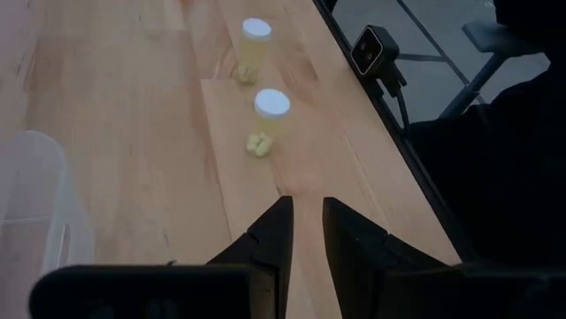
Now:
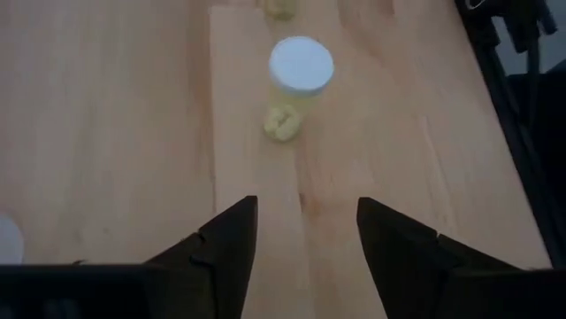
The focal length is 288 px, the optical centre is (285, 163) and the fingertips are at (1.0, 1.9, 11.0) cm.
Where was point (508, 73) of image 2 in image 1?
[391, 110]
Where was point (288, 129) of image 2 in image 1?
[264, 148]
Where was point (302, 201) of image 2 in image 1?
[279, 192]
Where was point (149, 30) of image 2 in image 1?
[162, 94]
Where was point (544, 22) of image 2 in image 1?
[400, 80]
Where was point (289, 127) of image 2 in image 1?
[264, 146]
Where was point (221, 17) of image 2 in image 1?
[208, 85]
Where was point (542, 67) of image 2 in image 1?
[406, 105]
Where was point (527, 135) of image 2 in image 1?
[410, 145]
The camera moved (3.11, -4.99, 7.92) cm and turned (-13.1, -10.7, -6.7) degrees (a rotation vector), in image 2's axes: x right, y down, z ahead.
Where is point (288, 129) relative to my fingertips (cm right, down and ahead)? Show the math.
Same point in image 1: (264, 148)
Lens distortion: small
Corrected for the turn = (264, 148) rotated by (13.1, 10.7, 6.7) degrees = (324, 80)
Shift in y = 80 − 129 = -49 px
Pixels from centre = 80 − 163 = -83 px
Depth = (focal length × move down − pixels from centre × move ahead) ÷ shift = (288 × (-4.99) − (-83) × 7.92) ÷ (-49) = (-1437.12 − (-657.36)) ÷ (-49) = -779.76 ÷ (-49) = 15.9 cm
Right of the camera = (x − centre x) × depth ÷ focal length = (288 − 285) × 15.9 ÷ 288 = 0.2 cm
Down from the camera = (y − centre y) × depth ÷ focal length = (129 − 163) × 15.9 ÷ 288 = -1.9 cm
Offset = (right, down, depth) − fingertips = (0.2, -1.9, 15.9) − (1.0, 1.9, 11.0) = (-0.8, -3.8, 4.9) cm
Between the fingers? no
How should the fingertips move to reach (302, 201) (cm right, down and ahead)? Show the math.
Same point in image 1: (279, 192)
Lens distortion: small
Corrected for the turn = (279, 192) rotated by (13.1, 10.7, 6.7) degrees = (334, 128)
Shift in y = 128 − 201 = -73 px
Pixels from centre = 128 − 163 = -35 px
Depth = (focal length × move down − pixels from centre × move ahead) ÷ shift = (288 × (-4.99) − (-35) × 7.92) ÷ (-73) = (-1437.12 − (-277.2)) ÷ (-73) = -1159.92 ÷ (-73) = 15.9 cm
Right of the camera = (x − centre x) × depth ÷ focal length = (302 − 285) × 15.9 ÷ 288 = 0.9 cm
Down from the camera = (y − centre y) × depth ÷ focal length = (201 − 163) × 15.9 ÷ 288 = 2.1 cm
Offset = (right, down, depth) − fingertips = (0.9, 2.1, 15.9) − (1.0, 1.9, 11.0) = (-0.1, 0.2, 4.9) cm
Between the fingers? no
